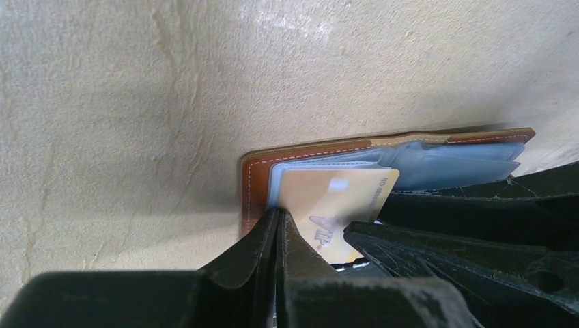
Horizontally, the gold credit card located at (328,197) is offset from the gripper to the right.
